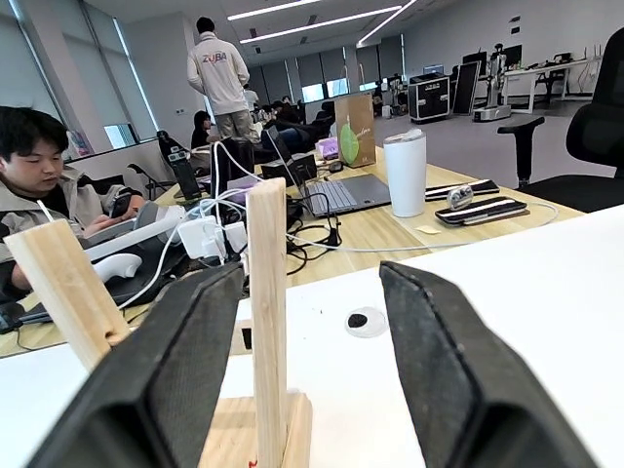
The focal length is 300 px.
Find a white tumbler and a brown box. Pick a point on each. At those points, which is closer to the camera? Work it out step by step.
White tumbler: pixel (405, 172), depth ≈ 62.2 cm
Brown box: pixel (356, 127), depth ≈ 120.1 cm
Compare the depths: 62.2 < 120.1
Answer: white tumbler
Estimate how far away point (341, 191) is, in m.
0.927
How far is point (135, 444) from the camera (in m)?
0.053
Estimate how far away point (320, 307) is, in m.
0.432
